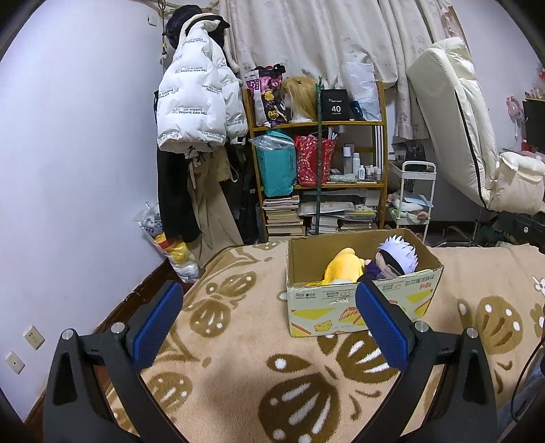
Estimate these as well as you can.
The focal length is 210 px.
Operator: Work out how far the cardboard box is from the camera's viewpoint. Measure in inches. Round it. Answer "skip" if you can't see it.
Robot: Approx. 10 inches
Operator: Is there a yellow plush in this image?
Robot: Yes
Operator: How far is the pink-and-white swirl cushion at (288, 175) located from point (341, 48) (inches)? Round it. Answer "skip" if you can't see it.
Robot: skip
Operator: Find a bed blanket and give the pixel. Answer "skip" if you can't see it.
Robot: (238, 358)
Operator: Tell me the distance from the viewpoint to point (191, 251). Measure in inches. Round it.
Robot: Approx. 43 inches
